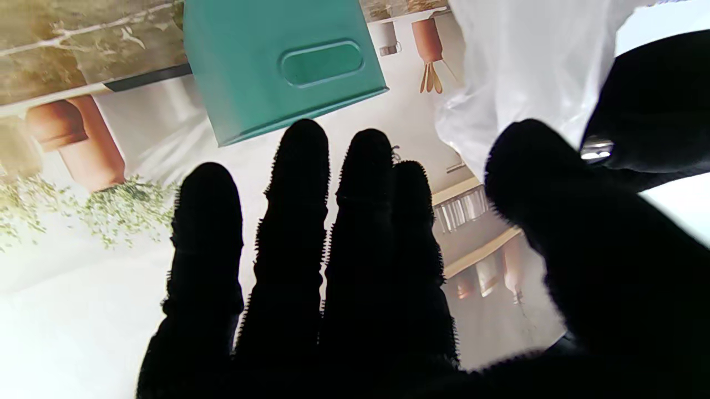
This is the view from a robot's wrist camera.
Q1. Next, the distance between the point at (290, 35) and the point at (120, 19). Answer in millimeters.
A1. 193 millimeters.

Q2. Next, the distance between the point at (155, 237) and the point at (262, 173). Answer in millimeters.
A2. 238 millimeters.

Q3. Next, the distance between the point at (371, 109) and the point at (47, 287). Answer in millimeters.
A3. 718 millimeters.

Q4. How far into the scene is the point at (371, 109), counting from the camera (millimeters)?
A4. 717 millimeters.

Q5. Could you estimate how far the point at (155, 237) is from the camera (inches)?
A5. 22.9 inches.

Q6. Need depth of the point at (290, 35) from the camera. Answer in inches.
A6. 9.8 inches.

